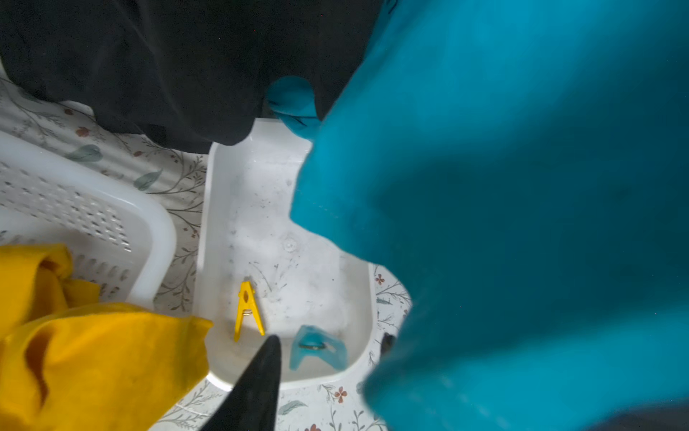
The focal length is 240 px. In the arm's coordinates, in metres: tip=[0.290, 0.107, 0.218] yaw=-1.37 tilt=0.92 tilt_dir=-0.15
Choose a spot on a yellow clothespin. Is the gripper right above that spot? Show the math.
Yellow clothespin: pixel (247, 312)
Where the gripper would land: (260, 327)
Offset right in the picture ≈ -0.014 m
Offset up in the picture ≈ 0.014 m
Picture right, in the arm's axes = (cos(yaw), sin(yaw)) = (cos(-1.37), sin(-1.37)) = (0.199, -0.980)
Picture up, in the arm's axes = (-sin(yaw), cos(yaw)) = (0.980, 0.199)
Move = offset right × picture right + offset up × picture up = -0.014 × (0.199, -0.980) + 0.014 × (0.980, 0.199) = (0.011, 0.017) m
New position = tip + move = (0.290, 0.107) + (0.011, 0.017) = (0.301, 0.124) m
Length of the move = √(0.011² + 0.017²) = 0.02025 m
Lined up (within 0.02 m)? 0.02025 ≥ 0.02, so no
